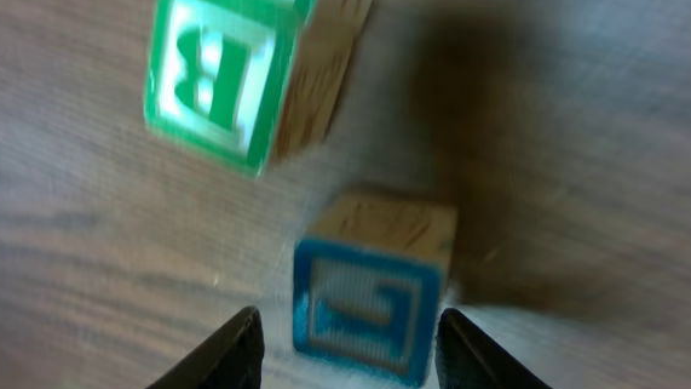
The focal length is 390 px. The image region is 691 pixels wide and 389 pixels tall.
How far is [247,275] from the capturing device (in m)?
0.13

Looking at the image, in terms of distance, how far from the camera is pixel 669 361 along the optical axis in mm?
92

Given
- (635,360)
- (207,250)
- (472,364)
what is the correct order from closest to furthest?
(472,364) → (635,360) → (207,250)

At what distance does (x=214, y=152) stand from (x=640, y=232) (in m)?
0.09

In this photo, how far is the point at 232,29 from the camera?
0.07 meters

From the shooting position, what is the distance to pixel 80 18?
0.12 m

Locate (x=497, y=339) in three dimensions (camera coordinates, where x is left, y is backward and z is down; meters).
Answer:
(-0.041, -0.105, 0.039)

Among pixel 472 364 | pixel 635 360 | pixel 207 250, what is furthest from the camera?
pixel 207 250

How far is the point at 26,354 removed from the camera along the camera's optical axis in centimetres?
18.6

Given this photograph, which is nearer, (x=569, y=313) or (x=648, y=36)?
(x=648, y=36)

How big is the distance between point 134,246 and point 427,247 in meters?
0.11

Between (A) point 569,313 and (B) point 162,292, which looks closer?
(A) point 569,313

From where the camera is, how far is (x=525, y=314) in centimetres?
10.0

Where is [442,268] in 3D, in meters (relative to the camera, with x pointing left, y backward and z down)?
(-0.018, -0.072, 0.014)

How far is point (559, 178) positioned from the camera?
3.45 inches

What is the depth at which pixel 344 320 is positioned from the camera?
0.08 meters

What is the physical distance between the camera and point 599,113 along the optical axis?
81 millimetres

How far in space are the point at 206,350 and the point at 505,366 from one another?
0.170ft

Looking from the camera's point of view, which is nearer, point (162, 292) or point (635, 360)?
point (635, 360)

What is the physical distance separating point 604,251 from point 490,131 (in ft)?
0.12

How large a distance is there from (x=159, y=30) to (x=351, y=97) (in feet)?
0.15

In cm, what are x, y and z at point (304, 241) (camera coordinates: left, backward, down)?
(0.8, -7.9, 0.9)

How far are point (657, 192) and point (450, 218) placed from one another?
43mm
